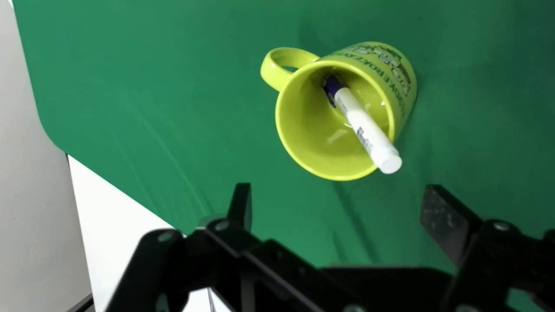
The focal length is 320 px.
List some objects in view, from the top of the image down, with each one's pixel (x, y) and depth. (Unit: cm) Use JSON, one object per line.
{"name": "yellow-green mug", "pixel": [315, 134], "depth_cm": 27.1}
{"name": "white marker pen", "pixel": [386, 158], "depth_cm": 18.3}

